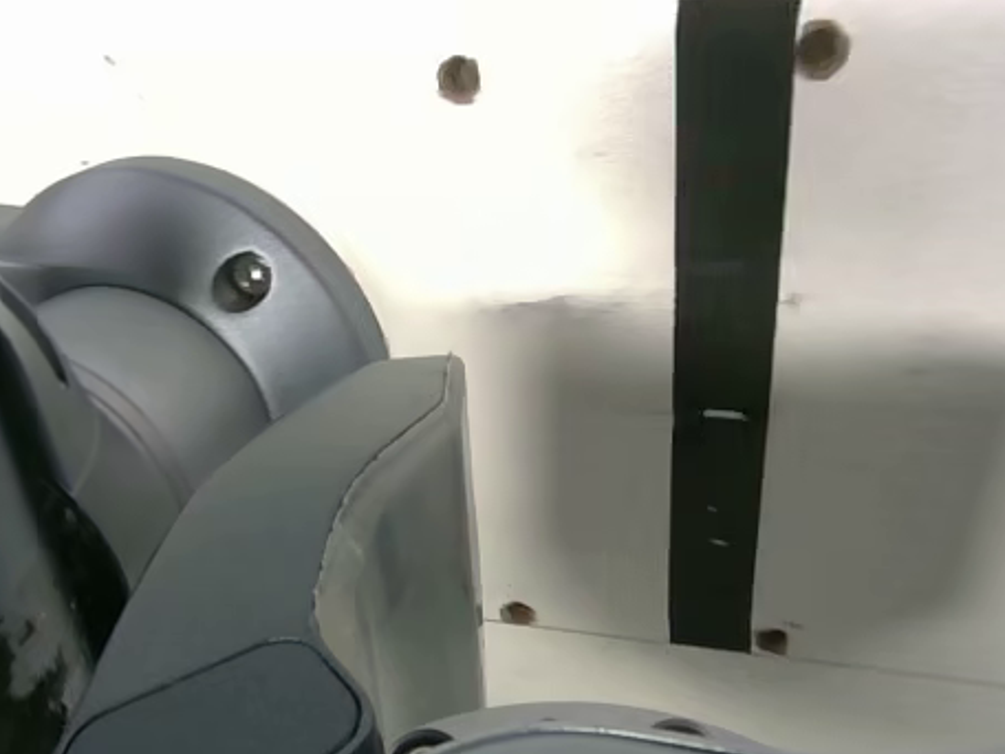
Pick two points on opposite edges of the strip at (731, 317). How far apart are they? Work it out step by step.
Real size ≈ 1.9 cm
Endpoints: (676, 313), (775, 321)
Size in pixels = √((775 − 676)² + (321 − 313)²) = 99 px
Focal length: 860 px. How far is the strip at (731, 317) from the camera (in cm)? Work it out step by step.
Distance from the camera = focal length × real size ÷ size in pixels = 860 × 1.9 ÷ 99 = 16.5 cm
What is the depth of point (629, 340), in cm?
18.2
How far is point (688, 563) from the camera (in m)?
0.21
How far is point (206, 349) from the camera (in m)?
0.18
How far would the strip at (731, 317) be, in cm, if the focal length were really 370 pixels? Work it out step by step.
Distance from the camera = focal length × real size ÷ size in pixels = 370 × 1.9 ÷ 99 = 7.1 cm
